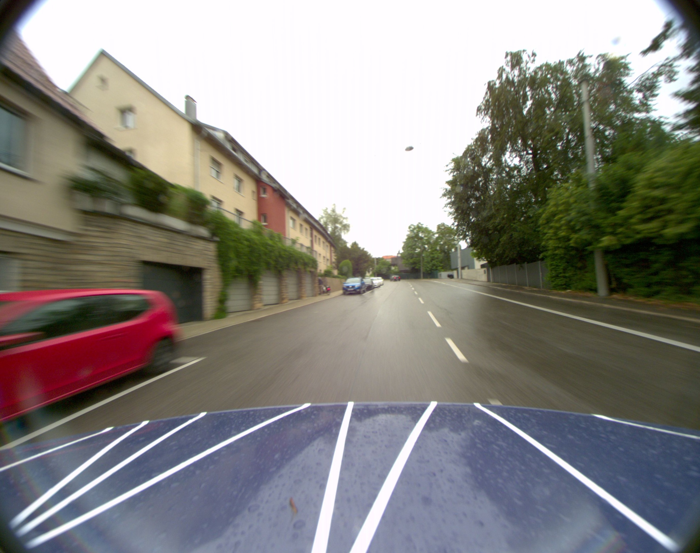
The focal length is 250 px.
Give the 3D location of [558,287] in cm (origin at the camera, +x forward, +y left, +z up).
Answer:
(1388, -1167, -46)

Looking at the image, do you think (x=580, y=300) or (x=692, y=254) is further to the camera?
(x=580, y=300)

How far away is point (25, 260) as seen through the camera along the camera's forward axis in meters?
5.24

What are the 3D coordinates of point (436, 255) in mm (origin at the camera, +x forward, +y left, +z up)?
(57322, -19870, 5605)

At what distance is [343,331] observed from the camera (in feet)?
25.2

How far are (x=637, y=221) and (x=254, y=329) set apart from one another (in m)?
13.3

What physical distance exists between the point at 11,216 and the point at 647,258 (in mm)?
17753

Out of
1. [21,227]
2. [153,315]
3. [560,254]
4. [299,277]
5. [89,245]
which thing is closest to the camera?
[153,315]

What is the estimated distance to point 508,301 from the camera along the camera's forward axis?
12.7 m

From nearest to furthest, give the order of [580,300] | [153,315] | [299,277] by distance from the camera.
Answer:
[153,315] → [580,300] → [299,277]

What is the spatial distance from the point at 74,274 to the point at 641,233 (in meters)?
16.3

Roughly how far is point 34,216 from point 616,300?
18.2 metres

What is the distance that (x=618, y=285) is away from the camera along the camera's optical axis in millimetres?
10427

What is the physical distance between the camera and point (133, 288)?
22.5 feet

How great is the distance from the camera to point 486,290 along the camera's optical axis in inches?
748

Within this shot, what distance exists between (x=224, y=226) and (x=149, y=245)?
10.2 ft

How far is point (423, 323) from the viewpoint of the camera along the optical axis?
8286 mm

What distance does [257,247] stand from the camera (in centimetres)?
1213

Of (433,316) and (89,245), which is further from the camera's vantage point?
(433,316)

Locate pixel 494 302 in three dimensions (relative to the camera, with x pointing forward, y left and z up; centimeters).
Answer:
(1281, -746, -119)

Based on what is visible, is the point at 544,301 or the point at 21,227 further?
the point at 544,301

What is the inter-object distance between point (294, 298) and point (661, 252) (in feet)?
58.5

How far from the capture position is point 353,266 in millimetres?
35580
